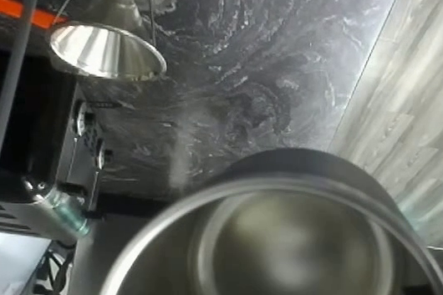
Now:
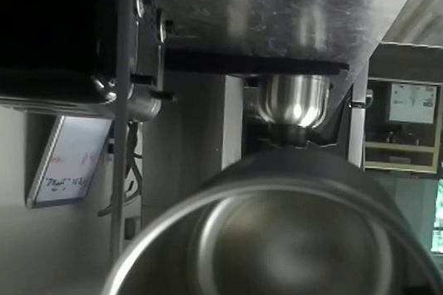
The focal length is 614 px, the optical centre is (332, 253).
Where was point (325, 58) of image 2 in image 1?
hidden
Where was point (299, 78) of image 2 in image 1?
hidden
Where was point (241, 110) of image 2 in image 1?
hidden
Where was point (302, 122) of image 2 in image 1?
hidden
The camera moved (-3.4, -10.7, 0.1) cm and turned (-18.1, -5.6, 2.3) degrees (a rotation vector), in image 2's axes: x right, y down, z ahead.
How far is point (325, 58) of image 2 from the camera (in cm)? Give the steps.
In image 1: hidden, so can't triangulate
Estimated depth ≈ 130.9 cm
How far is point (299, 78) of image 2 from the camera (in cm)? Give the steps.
In image 1: hidden, so can't triangulate
Estimated depth ≈ 136.1 cm
